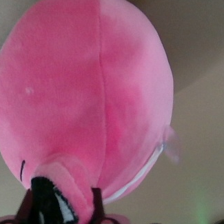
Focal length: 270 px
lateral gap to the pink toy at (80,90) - Right 1.0 centimeters
